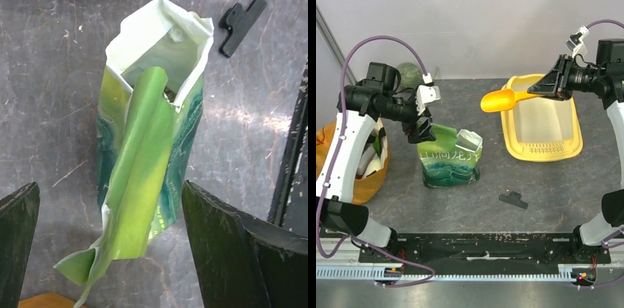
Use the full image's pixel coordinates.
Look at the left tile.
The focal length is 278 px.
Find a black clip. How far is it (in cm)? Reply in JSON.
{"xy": [238, 26], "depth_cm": 41.9}
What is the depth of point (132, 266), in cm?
43.2
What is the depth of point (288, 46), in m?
0.421
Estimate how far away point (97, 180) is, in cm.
43.6
